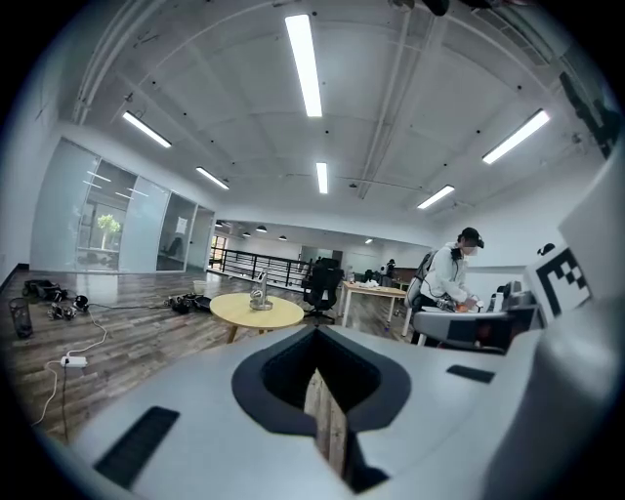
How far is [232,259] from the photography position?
5.52 meters

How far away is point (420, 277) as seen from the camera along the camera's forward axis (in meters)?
1.49

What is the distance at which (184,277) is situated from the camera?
3353mm

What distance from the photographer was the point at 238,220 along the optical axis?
5.04 metres

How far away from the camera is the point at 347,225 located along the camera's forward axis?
4.57m

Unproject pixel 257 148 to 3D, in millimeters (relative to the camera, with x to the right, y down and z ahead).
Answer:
(-1517, -2727, 3339)

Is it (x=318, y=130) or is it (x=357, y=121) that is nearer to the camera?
(x=357, y=121)

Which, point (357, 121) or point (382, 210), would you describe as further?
point (382, 210)

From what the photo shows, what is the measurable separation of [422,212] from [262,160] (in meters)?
5.44

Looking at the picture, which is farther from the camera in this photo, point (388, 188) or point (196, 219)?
point (196, 219)

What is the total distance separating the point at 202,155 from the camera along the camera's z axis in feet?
10.90

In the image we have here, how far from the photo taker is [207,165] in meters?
3.82

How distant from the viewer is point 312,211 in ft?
15.51

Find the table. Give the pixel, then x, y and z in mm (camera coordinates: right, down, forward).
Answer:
(257, 313), at (-334, 372, 797)

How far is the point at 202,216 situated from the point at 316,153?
482.5cm

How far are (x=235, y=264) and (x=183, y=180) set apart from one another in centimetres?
353.1

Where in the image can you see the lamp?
[259, 290]

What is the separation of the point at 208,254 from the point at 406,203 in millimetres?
7345

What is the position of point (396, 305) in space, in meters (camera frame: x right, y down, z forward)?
(2.787, 1.837, 4.431)
